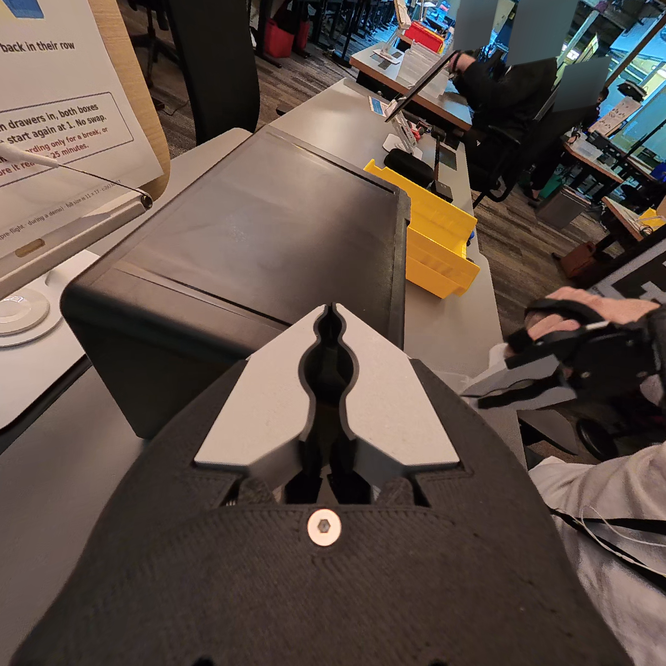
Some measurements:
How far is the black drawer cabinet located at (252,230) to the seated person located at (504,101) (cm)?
Approximately 216 centimetres
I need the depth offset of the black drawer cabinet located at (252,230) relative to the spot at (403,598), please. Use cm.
Approximately 13 centimetres
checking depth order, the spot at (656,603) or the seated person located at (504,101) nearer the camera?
The spot at (656,603)
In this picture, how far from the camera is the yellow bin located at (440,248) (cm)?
Approximately 51 centimetres
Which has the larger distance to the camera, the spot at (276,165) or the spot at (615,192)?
The spot at (615,192)
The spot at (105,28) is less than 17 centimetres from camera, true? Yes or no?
No
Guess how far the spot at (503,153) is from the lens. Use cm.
Approximately 177 centimetres
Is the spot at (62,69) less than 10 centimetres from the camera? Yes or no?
No
